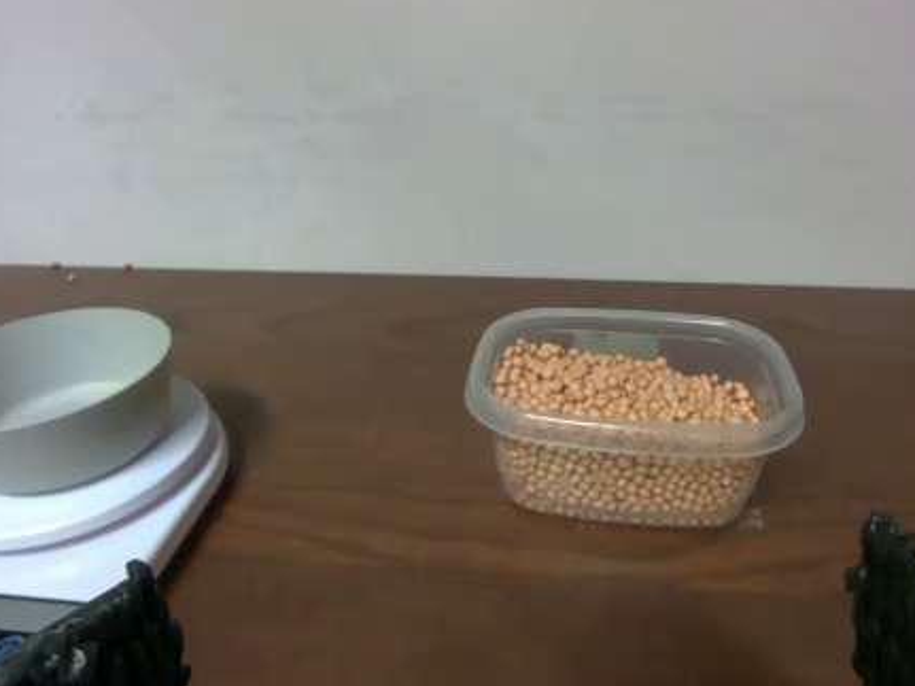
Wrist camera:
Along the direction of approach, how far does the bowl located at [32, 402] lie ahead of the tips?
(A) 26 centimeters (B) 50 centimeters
A

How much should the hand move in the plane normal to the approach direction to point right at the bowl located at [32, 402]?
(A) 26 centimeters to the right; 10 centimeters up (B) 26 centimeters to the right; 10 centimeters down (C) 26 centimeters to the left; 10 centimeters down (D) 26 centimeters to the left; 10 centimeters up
C

